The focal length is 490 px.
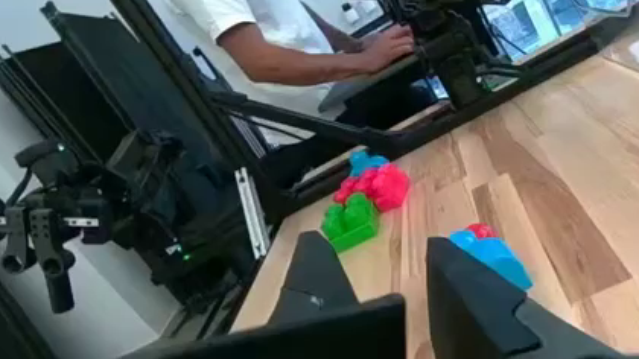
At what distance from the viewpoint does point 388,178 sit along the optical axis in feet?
2.041

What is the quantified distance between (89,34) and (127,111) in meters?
0.509

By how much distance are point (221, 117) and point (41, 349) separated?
2.892 metres

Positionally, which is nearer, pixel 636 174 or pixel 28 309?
pixel 636 174

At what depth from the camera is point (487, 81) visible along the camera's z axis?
0.750 meters

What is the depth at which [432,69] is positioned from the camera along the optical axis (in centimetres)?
70.9

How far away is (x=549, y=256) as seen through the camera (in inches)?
14.24

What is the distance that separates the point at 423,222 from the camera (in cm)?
53.6

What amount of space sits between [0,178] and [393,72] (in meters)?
2.420

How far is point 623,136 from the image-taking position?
1.442ft

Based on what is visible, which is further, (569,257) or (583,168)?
(583,168)

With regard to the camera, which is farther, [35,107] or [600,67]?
[35,107]

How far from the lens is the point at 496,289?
0.266ft

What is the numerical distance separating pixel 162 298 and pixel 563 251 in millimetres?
3171

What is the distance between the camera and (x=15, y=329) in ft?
9.792

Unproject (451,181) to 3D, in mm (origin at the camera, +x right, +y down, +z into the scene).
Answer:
(160, 3, 582)

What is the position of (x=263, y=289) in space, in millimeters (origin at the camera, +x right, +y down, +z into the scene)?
(-67, 138, 635)

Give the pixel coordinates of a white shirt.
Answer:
(241,3)
